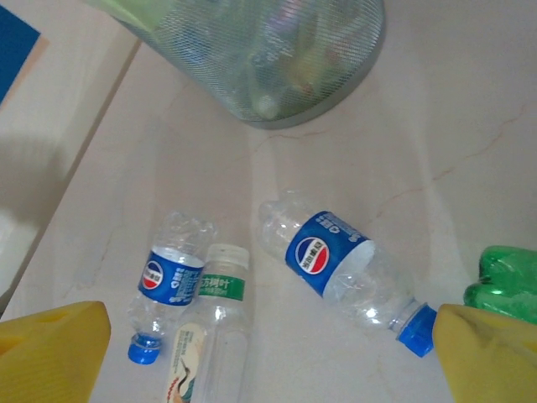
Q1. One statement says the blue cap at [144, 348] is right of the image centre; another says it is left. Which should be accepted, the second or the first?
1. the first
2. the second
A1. 2.

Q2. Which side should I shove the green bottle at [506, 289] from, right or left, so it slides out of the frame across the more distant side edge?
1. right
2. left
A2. 1.

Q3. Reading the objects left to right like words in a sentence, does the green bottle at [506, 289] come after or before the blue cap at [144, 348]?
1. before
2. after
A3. 2.

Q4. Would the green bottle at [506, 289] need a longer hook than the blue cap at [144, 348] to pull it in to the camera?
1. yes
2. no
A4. 2.

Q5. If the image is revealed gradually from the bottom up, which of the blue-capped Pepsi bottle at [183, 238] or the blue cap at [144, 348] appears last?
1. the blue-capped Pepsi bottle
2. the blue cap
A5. 1.

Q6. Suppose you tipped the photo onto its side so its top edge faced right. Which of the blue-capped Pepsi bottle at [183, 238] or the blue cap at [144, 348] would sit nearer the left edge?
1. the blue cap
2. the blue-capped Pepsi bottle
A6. 1.

